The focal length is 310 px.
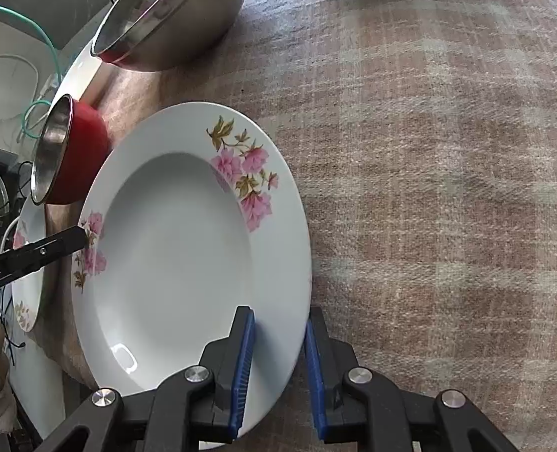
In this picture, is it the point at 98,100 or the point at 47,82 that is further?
the point at 47,82

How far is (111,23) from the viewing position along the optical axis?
8.26 inches

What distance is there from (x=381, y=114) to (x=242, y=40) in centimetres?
12.8

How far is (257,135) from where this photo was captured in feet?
0.451

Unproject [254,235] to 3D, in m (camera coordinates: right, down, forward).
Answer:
(-0.010, 0.004, 0.132)

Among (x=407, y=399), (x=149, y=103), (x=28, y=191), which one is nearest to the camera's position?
(x=407, y=399)

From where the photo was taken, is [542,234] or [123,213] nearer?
[542,234]

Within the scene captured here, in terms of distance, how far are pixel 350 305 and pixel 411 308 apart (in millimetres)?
27

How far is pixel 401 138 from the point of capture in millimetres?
132

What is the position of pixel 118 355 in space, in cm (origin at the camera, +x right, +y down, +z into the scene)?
(-11.2, 8.9, 18.0)

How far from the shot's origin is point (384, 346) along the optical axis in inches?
4.67

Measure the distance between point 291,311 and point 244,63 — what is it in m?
0.166

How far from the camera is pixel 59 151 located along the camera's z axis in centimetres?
27.1

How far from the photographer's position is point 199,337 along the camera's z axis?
0.159 meters

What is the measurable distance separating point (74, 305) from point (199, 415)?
19.4 centimetres

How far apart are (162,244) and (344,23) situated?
7.18 inches

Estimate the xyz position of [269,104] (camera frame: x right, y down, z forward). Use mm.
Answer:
(-5, -73, 174)

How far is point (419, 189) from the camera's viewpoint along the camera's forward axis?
12.5 centimetres

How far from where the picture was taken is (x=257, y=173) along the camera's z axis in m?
0.135

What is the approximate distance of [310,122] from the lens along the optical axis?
160mm

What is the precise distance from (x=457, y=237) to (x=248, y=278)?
97mm

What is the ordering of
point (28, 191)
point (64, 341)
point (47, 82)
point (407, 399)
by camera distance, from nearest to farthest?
1. point (407, 399)
2. point (64, 341)
3. point (47, 82)
4. point (28, 191)

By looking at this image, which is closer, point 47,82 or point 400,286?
point 400,286
